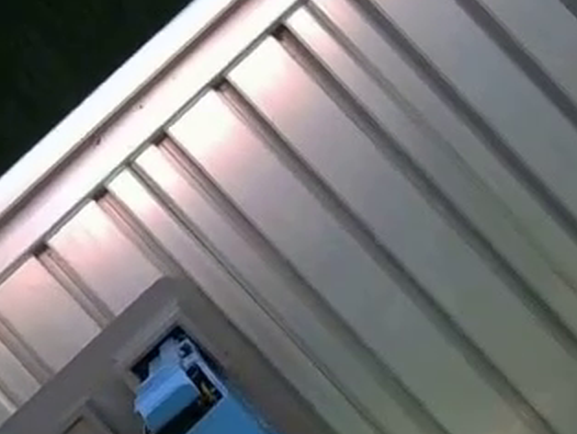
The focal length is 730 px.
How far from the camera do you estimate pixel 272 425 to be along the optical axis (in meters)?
0.346

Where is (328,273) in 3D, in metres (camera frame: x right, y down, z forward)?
(0.018, 0.027, 0.361)

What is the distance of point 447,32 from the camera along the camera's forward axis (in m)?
0.380

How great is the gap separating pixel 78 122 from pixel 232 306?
0.117 m

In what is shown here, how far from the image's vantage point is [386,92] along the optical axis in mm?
374

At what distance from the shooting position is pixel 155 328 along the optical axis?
0.314 meters

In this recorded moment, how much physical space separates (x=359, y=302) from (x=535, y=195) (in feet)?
0.337

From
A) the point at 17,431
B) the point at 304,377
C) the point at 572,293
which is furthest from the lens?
the point at 572,293

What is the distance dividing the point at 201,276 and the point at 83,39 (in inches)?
35.07

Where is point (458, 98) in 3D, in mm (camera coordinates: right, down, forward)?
(82, -58, 379)

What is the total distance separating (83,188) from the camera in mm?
344

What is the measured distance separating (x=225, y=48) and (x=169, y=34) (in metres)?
0.028

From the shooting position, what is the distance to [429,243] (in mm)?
371

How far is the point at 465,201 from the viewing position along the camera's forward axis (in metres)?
0.376

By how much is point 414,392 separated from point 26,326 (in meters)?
0.191

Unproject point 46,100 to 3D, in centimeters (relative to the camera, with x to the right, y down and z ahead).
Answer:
(-38.2, -18.6, 111.5)

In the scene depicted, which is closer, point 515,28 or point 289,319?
point 289,319

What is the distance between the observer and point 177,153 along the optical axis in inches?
13.97

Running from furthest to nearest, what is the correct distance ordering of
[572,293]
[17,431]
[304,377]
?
1. [572,293]
2. [304,377]
3. [17,431]

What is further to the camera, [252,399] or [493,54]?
[493,54]

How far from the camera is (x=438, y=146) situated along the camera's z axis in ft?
1.234

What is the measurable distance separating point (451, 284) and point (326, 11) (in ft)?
0.484

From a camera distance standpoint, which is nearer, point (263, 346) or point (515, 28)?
point (263, 346)
